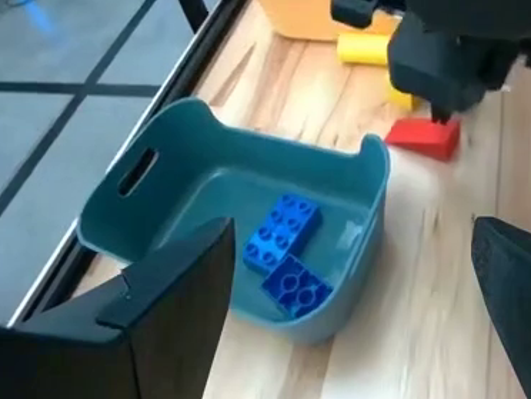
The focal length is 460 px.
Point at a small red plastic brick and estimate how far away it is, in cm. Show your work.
Position in the image: (424, 135)
Edges: (421, 155), (423, 118)
Size in the image = √((423 − 421)² + (155 − 118)²) = 37 px
Physical size ≈ 3.3 cm
Distance = focal length × physical size / size in the image = 460 × 3.3 / 37 = 41.0 cm
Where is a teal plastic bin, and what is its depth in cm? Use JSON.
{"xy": [162, 185], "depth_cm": 39.7}
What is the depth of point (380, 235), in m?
0.339
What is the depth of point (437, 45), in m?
0.242
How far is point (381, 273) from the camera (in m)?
0.342
